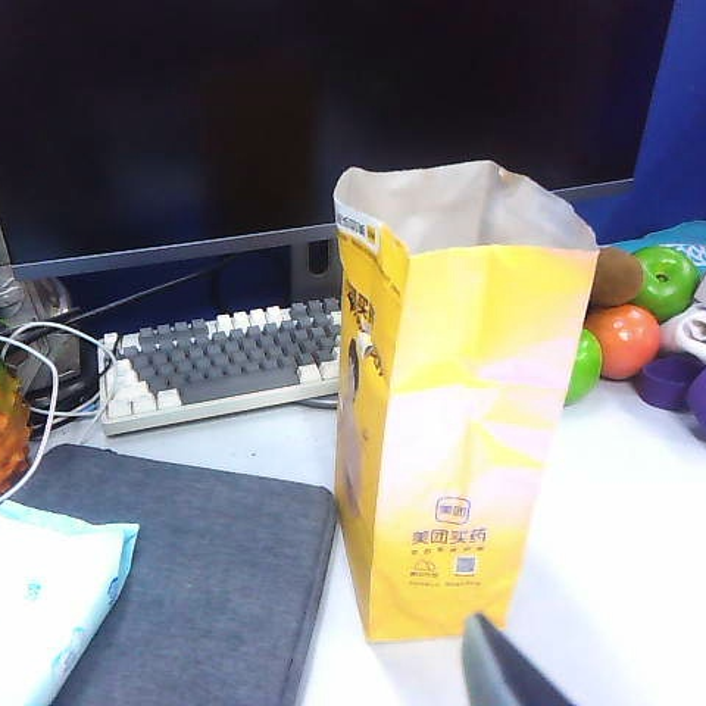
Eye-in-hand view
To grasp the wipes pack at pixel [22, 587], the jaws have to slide left.
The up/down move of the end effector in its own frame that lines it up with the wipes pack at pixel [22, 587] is 26.1 cm down.
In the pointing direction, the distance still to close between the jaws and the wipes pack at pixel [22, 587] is 23.9 cm.
